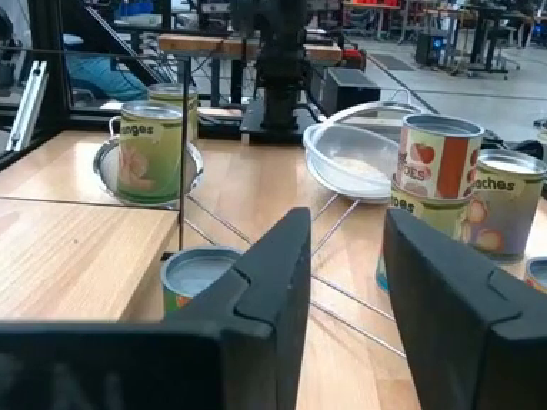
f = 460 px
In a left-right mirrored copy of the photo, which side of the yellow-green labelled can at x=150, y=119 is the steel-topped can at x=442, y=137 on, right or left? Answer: Left
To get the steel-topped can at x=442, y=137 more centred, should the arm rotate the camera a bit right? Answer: Yes
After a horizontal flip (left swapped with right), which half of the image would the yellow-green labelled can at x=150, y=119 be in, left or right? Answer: Right
